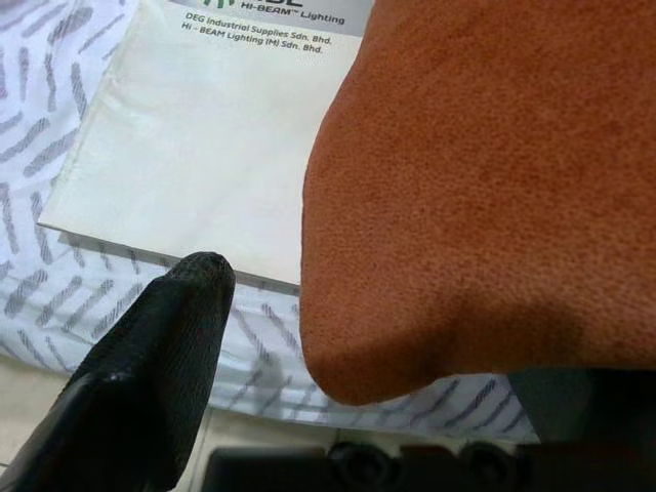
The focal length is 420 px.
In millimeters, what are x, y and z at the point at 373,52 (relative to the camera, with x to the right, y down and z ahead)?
(11, -49, 107)

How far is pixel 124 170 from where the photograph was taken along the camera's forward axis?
0.680ft

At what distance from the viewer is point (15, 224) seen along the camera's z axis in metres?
0.207

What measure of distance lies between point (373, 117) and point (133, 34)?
0.664 feet

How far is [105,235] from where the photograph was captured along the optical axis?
0.199 m

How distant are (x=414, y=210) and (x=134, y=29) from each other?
0.232 m

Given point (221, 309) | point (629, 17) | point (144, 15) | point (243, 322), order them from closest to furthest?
point (629, 17), point (221, 309), point (243, 322), point (144, 15)

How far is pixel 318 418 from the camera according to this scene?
0.698 ft

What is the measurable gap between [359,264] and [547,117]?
0.041m

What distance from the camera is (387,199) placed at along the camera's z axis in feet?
0.260

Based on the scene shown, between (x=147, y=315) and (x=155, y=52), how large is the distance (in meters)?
0.207

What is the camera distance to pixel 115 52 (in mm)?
227

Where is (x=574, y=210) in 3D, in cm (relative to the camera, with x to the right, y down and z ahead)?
(3.3, -0.5, 5.7)

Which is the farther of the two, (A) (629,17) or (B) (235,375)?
(B) (235,375)

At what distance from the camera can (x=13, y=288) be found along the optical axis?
206 mm

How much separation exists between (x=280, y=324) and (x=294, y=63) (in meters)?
0.140

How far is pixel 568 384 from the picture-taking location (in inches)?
2.51

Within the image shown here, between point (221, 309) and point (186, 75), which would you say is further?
point (186, 75)

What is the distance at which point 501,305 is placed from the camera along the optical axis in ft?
0.199

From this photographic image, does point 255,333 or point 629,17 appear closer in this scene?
point 629,17

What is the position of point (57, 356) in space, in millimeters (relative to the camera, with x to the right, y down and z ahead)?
(-140, 58, 211)

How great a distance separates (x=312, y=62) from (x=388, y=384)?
0.195 metres

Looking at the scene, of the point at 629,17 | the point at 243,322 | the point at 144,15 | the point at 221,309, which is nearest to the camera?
the point at 629,17
